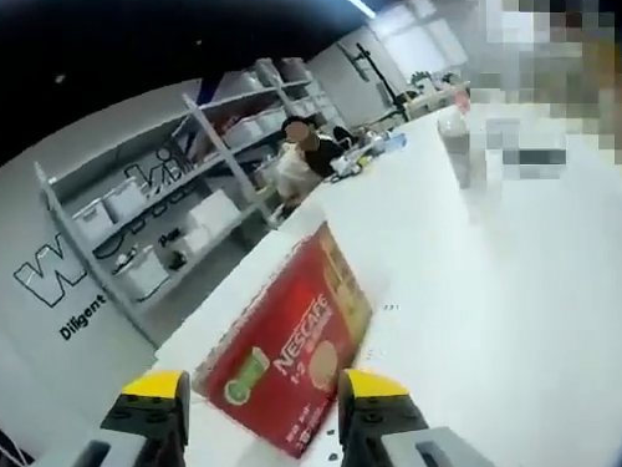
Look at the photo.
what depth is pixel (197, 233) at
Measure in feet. 6.5
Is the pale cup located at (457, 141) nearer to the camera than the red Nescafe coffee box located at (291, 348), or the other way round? red Nescafe coffee box
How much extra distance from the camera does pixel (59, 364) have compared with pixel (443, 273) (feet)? 2.6
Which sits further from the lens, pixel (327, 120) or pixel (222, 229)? pixel (327, 120)
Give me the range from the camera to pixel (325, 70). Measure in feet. 15.1
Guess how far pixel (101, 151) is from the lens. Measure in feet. 4.7
